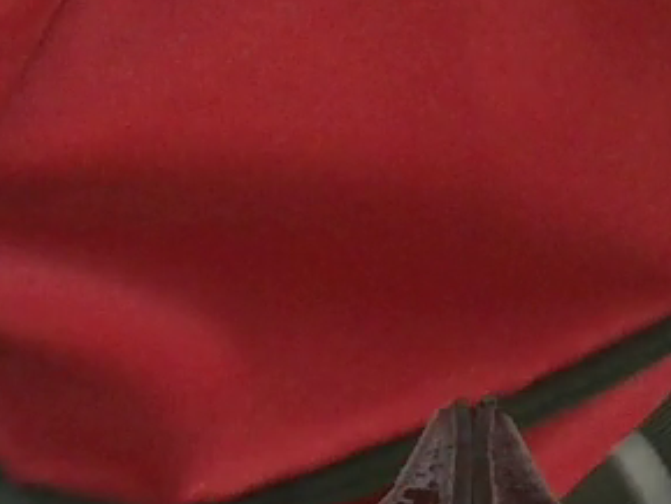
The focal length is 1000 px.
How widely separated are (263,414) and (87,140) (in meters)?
0.091

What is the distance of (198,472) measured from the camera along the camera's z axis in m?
0.253

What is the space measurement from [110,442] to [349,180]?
9.4cm

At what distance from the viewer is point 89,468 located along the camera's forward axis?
0.883ft

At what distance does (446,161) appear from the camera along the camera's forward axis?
228 millimetres

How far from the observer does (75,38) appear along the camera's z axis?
0.927ft

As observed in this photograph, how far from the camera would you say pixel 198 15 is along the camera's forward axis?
25.9 cm

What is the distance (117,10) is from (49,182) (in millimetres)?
51

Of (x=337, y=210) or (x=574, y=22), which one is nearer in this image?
(x=574, y=22)

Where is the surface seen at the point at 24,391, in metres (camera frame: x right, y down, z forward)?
(-0.083, 0.039, 0.287)

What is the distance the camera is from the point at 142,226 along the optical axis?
0.887 ft

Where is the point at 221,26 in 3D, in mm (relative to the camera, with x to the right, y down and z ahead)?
(-26, -55, 255)

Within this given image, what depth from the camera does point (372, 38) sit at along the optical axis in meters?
0.234

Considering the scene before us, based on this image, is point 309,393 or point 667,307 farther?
point 309,393

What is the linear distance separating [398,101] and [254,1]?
0.148 feet

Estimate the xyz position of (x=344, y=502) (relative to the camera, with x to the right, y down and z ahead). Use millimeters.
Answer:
(3, 59, 236)

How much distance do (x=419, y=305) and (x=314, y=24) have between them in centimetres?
7.0

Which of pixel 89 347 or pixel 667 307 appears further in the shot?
pixel 89 347

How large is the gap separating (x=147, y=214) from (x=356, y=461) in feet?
0.287

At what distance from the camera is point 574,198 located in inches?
8.37

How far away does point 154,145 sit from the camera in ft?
0.884
